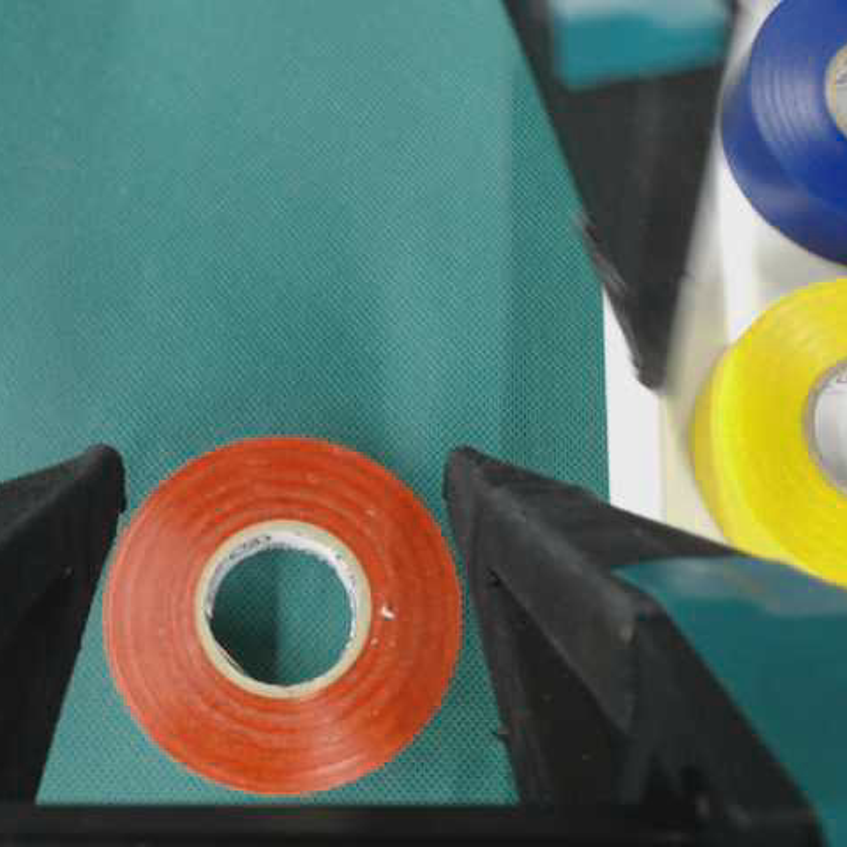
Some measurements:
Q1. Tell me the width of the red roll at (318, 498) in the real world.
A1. 7.3 cm.

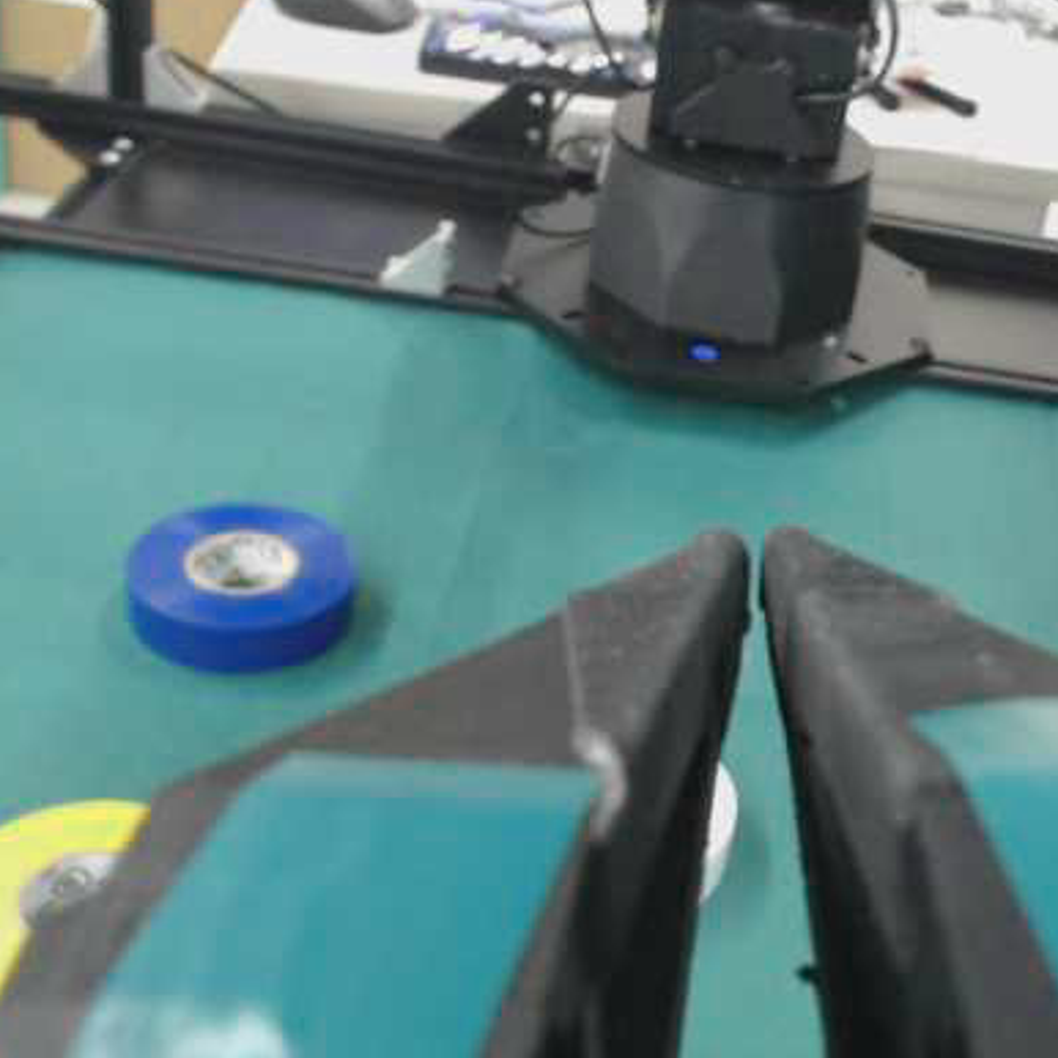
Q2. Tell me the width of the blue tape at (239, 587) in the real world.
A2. 7.1 cm.

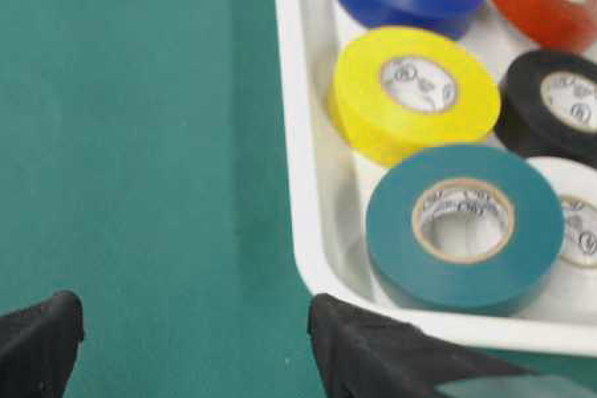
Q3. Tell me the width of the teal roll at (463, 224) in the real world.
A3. 7.1 cm.

